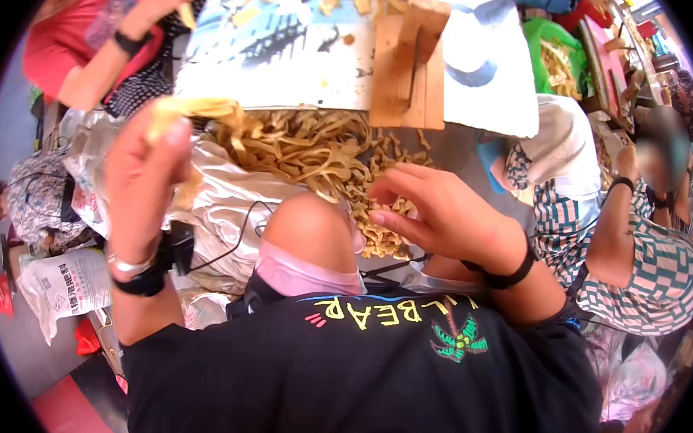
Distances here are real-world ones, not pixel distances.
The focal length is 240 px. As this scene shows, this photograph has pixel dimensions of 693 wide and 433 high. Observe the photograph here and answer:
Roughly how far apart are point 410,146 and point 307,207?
52.0cm

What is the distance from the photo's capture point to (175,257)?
21.2 cm

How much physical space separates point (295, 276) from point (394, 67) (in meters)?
0.300

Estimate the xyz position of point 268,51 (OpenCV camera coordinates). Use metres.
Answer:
(-0.114, -0.240, 0.282)

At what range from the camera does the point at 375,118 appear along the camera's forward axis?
25.5cm

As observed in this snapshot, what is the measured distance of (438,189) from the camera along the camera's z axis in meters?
0.200

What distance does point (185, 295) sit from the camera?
598 millimetres

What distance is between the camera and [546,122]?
33.6 cm

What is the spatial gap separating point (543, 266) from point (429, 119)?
227 millimetres

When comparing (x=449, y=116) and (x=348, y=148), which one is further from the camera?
(x=348, y=148)

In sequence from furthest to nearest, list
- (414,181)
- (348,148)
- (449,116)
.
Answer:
(348,148), (449,116), (414,181)

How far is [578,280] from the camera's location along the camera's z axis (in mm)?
374

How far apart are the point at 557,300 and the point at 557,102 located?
15.33 inches

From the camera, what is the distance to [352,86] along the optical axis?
28.4 centimetres

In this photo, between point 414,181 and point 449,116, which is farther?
point 449,116

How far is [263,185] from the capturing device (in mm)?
600

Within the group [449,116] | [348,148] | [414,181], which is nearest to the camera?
[414,181]

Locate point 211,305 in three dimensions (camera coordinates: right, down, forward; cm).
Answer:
(-39.1, 25.7, 59.5)

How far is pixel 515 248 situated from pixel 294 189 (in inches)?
21.75

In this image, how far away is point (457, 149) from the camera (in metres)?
0.746

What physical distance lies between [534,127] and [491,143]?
49.1 centimetres

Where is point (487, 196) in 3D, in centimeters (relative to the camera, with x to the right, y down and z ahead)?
(50.0, -7.2, 75.9)

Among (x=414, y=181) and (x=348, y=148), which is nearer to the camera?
(x=414, y=181)
